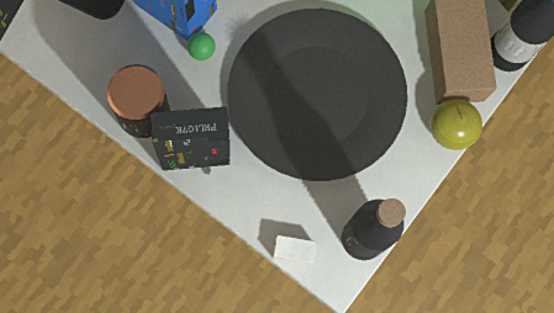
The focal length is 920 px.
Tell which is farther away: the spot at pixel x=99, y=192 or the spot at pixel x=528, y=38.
the spot at pixel x=99, y=192

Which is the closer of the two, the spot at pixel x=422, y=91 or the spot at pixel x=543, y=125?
the spot at pixel x=422, y=91

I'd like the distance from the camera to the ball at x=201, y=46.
125 cm

